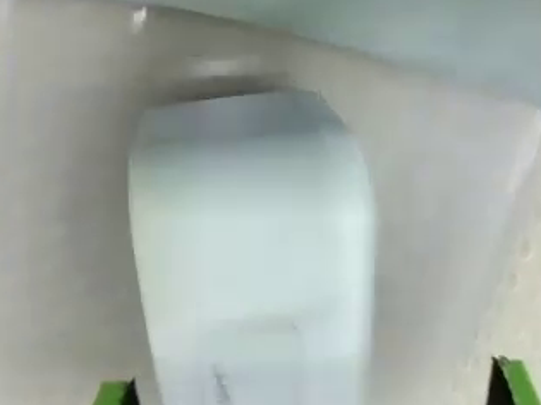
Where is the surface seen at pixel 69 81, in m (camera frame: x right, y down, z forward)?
(-0.059, -0.036, 0.174)

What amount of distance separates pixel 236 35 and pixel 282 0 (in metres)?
0.053

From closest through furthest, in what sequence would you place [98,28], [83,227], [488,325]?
[98,28] → [83,227] → [488,325]

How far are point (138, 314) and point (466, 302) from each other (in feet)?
0.397

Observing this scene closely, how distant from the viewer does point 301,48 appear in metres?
0.181

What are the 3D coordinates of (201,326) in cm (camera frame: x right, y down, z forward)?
(-1.5, 2.7, 13.1)

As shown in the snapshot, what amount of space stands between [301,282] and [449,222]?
0.328 feet

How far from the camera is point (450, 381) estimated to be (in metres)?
0.241

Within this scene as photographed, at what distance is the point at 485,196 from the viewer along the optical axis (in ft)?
0.687

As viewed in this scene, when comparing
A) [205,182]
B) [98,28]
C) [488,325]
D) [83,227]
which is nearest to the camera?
[205,182]

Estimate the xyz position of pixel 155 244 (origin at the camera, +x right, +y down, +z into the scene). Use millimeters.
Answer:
(-23, 8, 123)

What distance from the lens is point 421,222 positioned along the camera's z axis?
0.210 meters

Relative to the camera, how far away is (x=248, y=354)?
0.135 meters

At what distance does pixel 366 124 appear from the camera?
0.193 m

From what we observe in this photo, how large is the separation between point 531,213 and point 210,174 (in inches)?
5.62

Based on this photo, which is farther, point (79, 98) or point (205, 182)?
point (79, 98)

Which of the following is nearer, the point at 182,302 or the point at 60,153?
the point at 182,302

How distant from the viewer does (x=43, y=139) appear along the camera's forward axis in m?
0.180

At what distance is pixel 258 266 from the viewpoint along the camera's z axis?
5.00 inches

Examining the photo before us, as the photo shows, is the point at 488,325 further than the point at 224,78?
Yes

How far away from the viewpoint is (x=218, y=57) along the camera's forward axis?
0.584 feet

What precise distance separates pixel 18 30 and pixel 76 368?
4.69 inches

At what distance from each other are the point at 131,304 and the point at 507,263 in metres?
0.138
